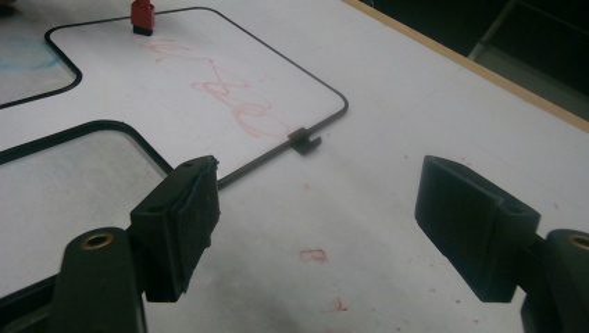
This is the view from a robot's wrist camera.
Tell me how far it is between point (x=36, y=18) and the small black clip near (x=303, y=140). Give it in meters. Roughly is fine.
0.25 m.
Tell me how far it is between point (x=534, y=301) and point (x=356, y=261). Give it in meters. Roughly is fine.
0.10 m.
Tell me how far it is between point (x=388, y=211) and point (x=307, y=308). Give it in meters. Roughly is fine.
0.08 m.
Tell me how far it is between point (x=160, y=144) and point (x=54, y=188). Give it in meters. Roughly is fine.
0.06 m.
The small black clip near (x=303, y=140) — depth? Give it in meters. Roughly is fine.
0.22 m.
Point (x=160, y=144) is how far from the camera? Give it in meters. Roughly is fine.
0.18 m.
In this picture, how far from the camera is point (x=356, y=261)? Give it in meters. Roughly is fine.
0.16 m.
What distance separates point (x=36, y=18) from the camera? Give it in meters. Roughly is fine.
0.25 m.
